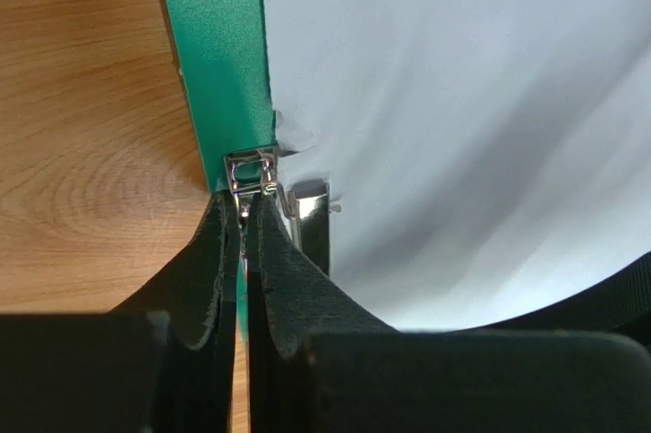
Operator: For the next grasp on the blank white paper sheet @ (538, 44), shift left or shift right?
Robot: right
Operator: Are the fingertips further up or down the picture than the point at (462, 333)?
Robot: up
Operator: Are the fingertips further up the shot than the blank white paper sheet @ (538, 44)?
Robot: no
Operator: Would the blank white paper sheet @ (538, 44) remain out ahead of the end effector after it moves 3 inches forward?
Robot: no
